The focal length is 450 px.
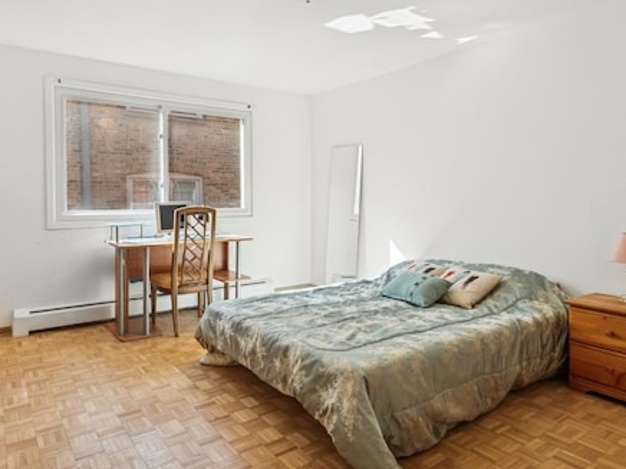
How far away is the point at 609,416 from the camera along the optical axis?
8.24 ft

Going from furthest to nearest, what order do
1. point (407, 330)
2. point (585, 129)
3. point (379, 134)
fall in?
point (379, 134) > point (585, 129) > point (407, 330)

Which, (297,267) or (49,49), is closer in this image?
(49,49)

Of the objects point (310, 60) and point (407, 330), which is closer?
point (407, 330)

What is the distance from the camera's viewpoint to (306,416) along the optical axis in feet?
8.10

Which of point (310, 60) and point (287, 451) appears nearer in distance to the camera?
point (287, 451)

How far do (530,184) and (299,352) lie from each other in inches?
89.8

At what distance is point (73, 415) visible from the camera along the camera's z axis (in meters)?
2.46

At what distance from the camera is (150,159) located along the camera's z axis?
4543 mm

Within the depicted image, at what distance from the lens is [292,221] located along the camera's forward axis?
218 inches

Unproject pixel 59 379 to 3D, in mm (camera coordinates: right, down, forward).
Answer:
(-1641, 934, 2926)

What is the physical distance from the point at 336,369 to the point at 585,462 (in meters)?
1.17

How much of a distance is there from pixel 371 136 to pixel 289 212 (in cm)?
141

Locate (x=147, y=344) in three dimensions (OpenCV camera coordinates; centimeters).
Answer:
(-133, 88, 362)

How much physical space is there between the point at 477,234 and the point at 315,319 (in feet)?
5.83

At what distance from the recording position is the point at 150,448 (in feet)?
7.07

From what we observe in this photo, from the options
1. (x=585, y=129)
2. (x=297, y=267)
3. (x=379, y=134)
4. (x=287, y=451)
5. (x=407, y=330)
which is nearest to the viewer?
(x=287, y=451)

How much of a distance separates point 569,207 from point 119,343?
3556mm

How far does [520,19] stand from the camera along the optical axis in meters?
3.19

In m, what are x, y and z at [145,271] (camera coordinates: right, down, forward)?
(-1.45, 0.32, 3.88)

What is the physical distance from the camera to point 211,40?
3.60m

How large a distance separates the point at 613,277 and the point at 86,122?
4483mm

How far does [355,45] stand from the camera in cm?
371
